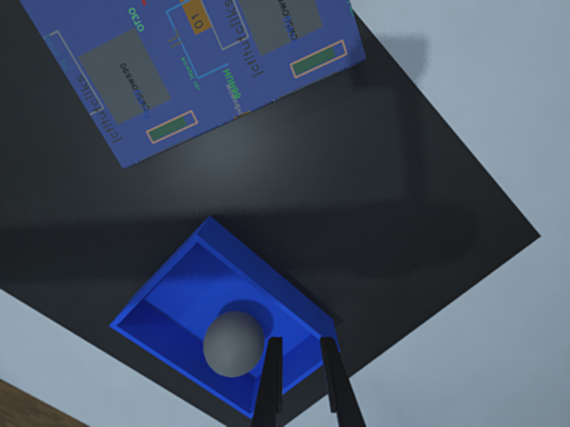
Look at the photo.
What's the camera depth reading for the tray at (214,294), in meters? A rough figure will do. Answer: ~0.28 meters
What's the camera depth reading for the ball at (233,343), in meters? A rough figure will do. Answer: ~0.24 meters
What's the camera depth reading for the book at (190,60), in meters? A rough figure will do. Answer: ~0.20 meters
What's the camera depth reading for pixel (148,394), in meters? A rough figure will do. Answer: ~0.33 meters
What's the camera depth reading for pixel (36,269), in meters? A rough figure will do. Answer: ~0.27 meters
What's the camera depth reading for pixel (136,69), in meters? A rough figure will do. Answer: ~0.20 meters
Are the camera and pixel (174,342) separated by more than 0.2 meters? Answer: yes
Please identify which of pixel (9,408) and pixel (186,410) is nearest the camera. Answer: pixel (186,410)
